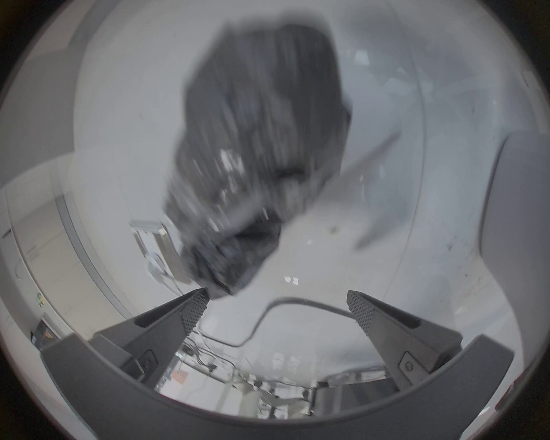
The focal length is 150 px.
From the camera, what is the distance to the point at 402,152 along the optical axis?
8.1 cm

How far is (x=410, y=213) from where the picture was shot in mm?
95
